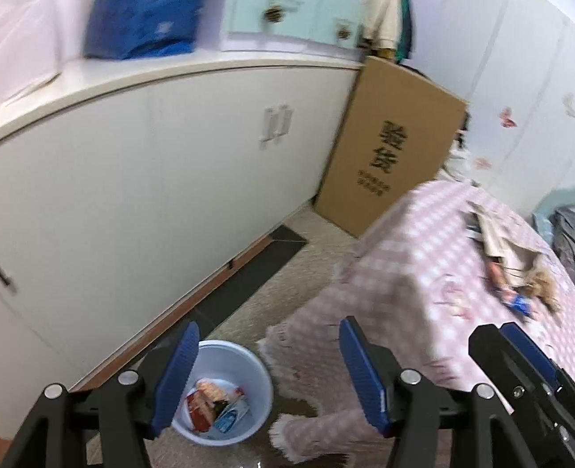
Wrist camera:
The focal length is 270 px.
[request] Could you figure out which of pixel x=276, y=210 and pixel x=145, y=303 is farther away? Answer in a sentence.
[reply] In terms of distance to the camera, between pixel x=276, y=210 and pixel x=145, y=303 the larger belongs to pixel x=276, y=210.
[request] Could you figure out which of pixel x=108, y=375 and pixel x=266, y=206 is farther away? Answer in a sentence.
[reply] In terms of distance to the camera, between pixel x=108, y=375 and pixel x=266, y=206 the larger belongs to pixel x=266, y=206.
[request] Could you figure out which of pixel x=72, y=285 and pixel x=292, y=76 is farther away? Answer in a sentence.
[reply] In terms of distance to the camera, between pixel x=72, y=285 and pixel x=292, y=76 the larger belongs to pixel x=292, y=76.
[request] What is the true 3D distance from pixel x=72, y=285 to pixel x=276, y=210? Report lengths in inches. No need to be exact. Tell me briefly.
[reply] The distance separating pixel x=72, y=285 and pixel x=276, y=210 is roughly 31 inches.
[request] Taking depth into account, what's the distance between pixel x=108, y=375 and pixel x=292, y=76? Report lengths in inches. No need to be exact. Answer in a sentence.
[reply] Measured in 3D, the distance from pixel x=108, y=375 to pixel x=292, y=76 is 41 inches.
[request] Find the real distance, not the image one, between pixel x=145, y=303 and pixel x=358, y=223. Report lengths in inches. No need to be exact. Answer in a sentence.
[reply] The actual distance between pixel x=145, y=303 and pixel x=358, y=223 is close to 39 inches.
